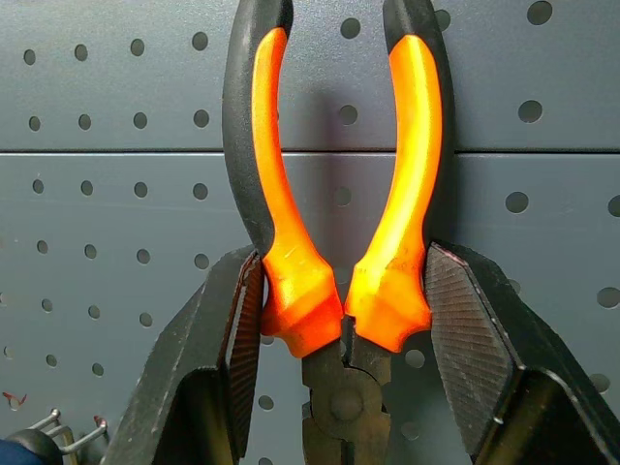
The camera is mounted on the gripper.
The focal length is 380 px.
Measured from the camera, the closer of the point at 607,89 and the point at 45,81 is the point at 607,89.
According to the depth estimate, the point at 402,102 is 0.091 meters from the camera.
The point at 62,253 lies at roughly 0.177 meters from the camera.
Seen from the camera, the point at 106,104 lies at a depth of 0.160 meters.
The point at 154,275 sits 0.164 meters from the camera.
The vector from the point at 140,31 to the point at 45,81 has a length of 0.055 meters.
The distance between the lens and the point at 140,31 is 0.150 meters.
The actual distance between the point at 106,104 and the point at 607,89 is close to 0.182 meters.
